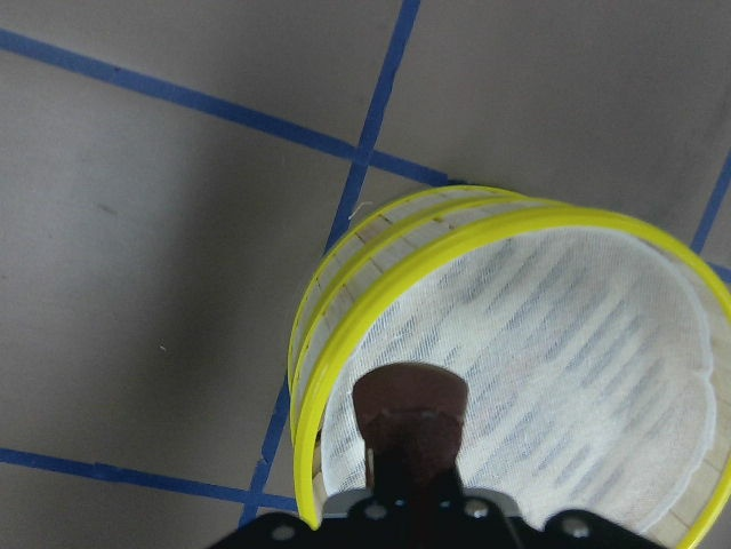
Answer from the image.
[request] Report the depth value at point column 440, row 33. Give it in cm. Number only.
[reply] 30.9
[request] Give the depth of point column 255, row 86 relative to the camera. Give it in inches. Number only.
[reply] 11.8
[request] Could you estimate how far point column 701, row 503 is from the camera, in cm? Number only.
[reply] 27.0
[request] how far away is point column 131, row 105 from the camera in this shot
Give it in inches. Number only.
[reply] 11.5
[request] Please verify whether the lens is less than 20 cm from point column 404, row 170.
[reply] No.
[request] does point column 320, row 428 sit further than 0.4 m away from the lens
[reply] No.
